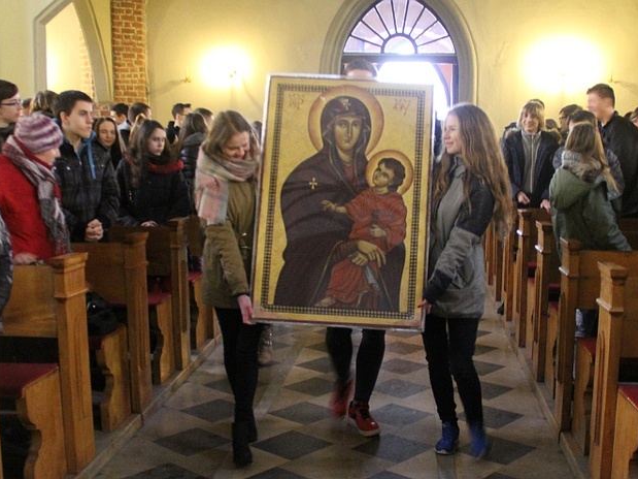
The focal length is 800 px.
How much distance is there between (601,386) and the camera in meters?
3.32

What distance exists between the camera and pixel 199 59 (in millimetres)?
12352

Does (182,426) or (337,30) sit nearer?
(182,426)

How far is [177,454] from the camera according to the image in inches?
152

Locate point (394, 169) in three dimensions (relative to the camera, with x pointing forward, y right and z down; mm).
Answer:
(3360, 317, -293)

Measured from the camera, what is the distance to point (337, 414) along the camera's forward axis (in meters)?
4.27

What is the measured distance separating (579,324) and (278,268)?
7.14ft

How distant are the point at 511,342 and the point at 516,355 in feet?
0.90

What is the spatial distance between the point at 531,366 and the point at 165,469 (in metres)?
2.49

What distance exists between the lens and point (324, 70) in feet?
39.8

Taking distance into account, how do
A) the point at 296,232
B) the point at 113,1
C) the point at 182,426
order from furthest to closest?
the point at 113,1
the point at 182,426
the point at 296,232

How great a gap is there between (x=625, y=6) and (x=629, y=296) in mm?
9787

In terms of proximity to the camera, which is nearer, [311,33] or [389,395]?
[389,395]

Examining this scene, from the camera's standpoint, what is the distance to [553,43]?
11903mm

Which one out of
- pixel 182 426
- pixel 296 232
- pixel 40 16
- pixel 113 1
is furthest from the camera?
pixel 113 1

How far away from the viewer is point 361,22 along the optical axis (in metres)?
12.4

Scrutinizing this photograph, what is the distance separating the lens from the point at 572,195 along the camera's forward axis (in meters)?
4.37

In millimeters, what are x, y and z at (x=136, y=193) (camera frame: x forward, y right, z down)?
(5414, -1248, -314)

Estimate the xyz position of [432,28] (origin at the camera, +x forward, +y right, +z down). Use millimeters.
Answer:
(12371, 1755, -3266)

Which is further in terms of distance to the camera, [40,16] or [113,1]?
[113,1]

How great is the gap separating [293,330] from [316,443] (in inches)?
89.5

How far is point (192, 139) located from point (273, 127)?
298cm

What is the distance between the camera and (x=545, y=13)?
11900 mm
